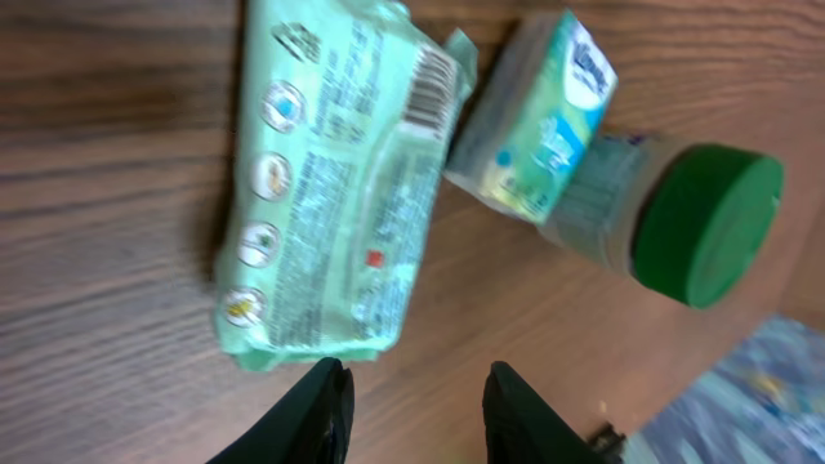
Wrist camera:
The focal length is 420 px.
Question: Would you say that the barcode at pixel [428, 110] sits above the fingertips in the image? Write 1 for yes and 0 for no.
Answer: 1

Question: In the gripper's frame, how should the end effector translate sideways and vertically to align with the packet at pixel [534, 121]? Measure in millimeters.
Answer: 47 millimeters to the right; 40 millimeters up

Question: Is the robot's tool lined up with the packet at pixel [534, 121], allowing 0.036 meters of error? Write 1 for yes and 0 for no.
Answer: 0

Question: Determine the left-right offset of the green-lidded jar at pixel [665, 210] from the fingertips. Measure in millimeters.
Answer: 96 millimeters to the right

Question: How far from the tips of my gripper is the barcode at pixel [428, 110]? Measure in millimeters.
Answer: 86 millimeters

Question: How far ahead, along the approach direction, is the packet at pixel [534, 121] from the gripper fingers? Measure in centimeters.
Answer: 9.1 centimeters

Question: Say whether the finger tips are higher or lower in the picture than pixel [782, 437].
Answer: higher

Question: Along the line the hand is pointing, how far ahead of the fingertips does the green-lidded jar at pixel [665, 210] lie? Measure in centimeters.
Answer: 7.4 centimeters

